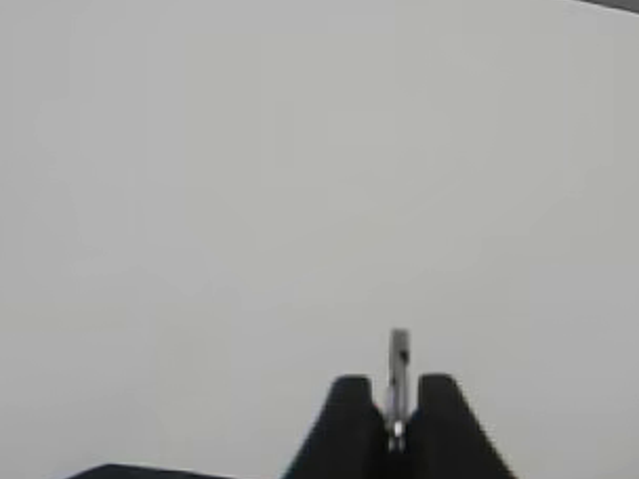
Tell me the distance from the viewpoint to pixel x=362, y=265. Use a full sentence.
In this image, the depth of pixel x=362, y=265 is roughly 0.388 m.
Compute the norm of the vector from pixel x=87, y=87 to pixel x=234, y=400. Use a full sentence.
The estimated distance from pixel x=234, y=400 to pixel x=87, y=87 is 0.198 m.
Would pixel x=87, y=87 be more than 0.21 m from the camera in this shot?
Yes.
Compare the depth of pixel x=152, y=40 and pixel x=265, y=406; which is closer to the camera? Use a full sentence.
Between pixel x=265, y=406 and pixel x=152, y=40, the nearer to the camera turns out to be pixel x=265, y=406.
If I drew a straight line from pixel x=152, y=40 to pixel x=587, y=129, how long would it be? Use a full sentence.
The Euclidean distance from pixel x=152, y=40 to pixel x=587, y=129 measures 0.223 m.
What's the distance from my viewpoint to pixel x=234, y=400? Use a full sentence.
Along the camera's viewing axis, pixel x=234, y=400 is 0.374 m out.
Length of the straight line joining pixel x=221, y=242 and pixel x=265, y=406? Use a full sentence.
Measured point to point, pixel x=221, y=242 and pixel x=265, y=406 are 0.079 m apart.
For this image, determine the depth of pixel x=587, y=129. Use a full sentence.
Along the camera's viewing axis, pixel x=587, y=129 is 0.387 m out.
